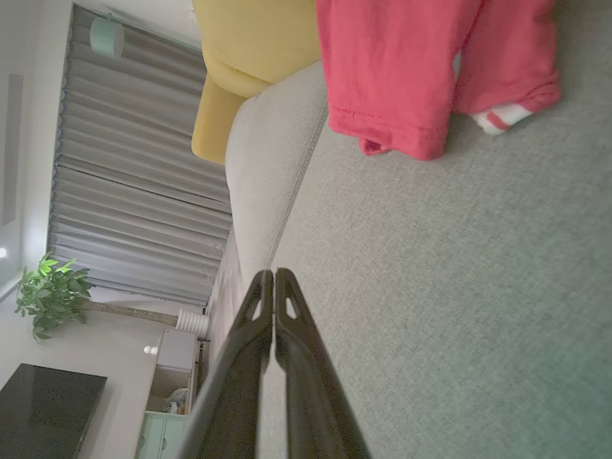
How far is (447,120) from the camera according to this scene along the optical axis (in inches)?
6.69

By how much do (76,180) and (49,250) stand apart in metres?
0.97

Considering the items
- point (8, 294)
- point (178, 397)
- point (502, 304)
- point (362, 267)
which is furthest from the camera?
point (8, 294)

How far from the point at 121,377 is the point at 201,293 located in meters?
1.58

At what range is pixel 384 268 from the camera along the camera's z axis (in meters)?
0.20

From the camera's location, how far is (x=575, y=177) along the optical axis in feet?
0.41

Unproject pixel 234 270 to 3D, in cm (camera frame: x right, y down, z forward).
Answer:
(-67.5, 38.7, 288.9)

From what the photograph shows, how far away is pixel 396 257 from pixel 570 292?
85 mm

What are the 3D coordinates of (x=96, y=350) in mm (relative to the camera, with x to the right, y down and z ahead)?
(-2054, 1190, 2781)

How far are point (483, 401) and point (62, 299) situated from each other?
3.73 meters

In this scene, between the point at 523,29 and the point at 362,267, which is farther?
the point at 362,267

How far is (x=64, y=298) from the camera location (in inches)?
111.87

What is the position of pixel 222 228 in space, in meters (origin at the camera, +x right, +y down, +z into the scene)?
(-1.050, -0.013, 3.891)

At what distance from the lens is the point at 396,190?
211 mm

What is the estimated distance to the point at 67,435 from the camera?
6.281 ft

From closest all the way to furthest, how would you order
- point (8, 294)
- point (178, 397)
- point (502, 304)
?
point (502, 304)
point (178, 397)
point (8, 294)

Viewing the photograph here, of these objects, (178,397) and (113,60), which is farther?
(113,60)

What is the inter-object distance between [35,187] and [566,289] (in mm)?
4332

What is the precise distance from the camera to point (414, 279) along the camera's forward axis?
0.580 feet

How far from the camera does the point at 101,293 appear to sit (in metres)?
3.61

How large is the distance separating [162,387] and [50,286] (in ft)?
4.85

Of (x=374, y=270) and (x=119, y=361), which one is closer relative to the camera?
(x=374, y=270)

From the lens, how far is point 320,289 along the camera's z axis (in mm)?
261
